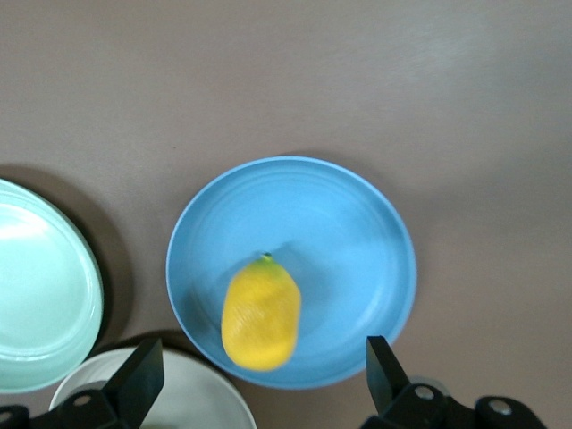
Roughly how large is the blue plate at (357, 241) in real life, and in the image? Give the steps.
True span: about 19.8 cm
Edge pixels: (165, 273), (416, 273)
Apparent span = 416 - 165 = 251 px
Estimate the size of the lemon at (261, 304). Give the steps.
True span: about 8.6 cm
Edge pixels: (254, 370), (267, 254)
Apparent span = sqrt((267 - 254)^2 + (370 - 254)^2) = 117 px
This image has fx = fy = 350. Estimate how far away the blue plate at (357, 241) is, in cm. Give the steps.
Depth = focal length * true span / apparent span = 350 * 19.8 / 251 = 27.6 cm
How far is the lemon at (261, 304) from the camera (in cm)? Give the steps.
Depth = focal length * true span / apparent span = 350 * 8.6 / 117 = 25.7 cm
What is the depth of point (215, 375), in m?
0.307
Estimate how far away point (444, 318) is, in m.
0.305
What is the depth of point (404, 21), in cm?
25.3
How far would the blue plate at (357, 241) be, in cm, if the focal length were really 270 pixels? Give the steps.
Depth = focal length * true span / apparent span = 270 * 19.8 / 251 = 21.3 cm
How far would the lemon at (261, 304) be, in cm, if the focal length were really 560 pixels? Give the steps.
Depth = focal length * true span / apparent span = 560 * 8.6 / 117 = 41.2 cm
